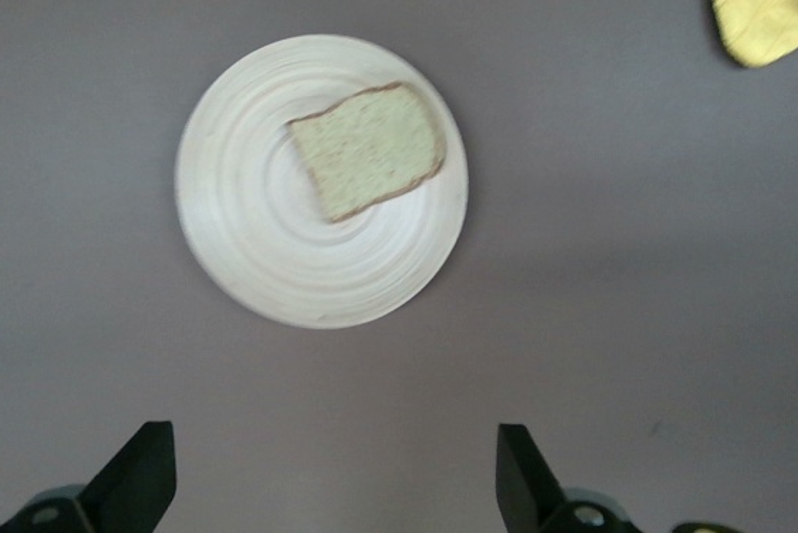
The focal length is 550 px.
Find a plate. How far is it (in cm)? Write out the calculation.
Position in the image: (311, 272)
Edges: (175, 181), (466, 181)
Size in pixels = 466 - 175 = 291 px
Real size ≈ 31.1 cm
Distance = focal length × real size / size in pixels = 550 × 31.1 / 291 = 58.8 cm
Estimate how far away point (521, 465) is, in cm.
12.6
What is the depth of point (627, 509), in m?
0.659
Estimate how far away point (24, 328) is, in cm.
64.0
